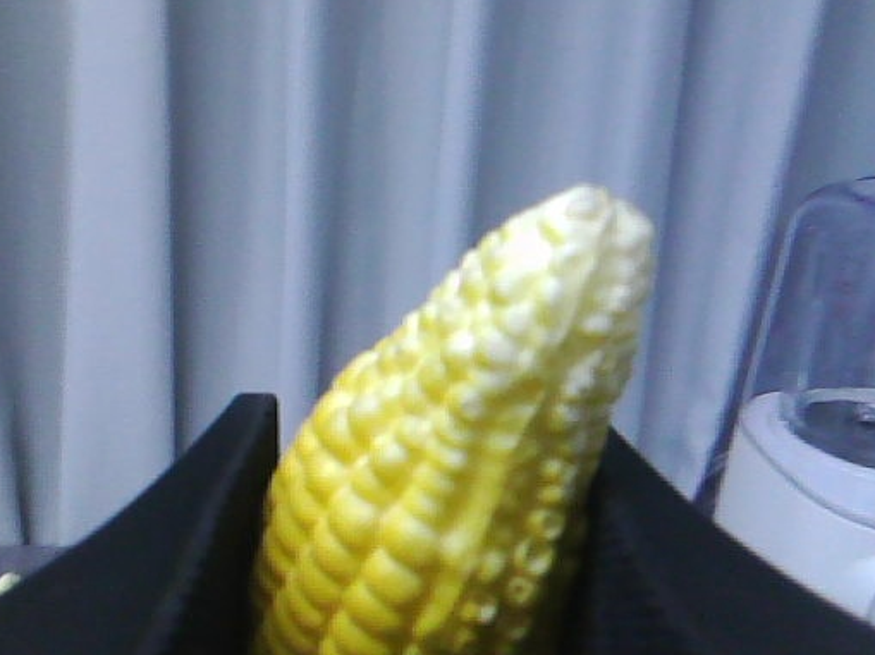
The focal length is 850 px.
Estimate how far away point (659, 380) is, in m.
0.79
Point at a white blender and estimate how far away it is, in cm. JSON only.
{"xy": [843, 483], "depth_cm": 61.8}
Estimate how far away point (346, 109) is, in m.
0.70
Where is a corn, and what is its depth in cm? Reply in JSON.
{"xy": [418, 561], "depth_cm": 8.5}
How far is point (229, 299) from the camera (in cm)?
72.3
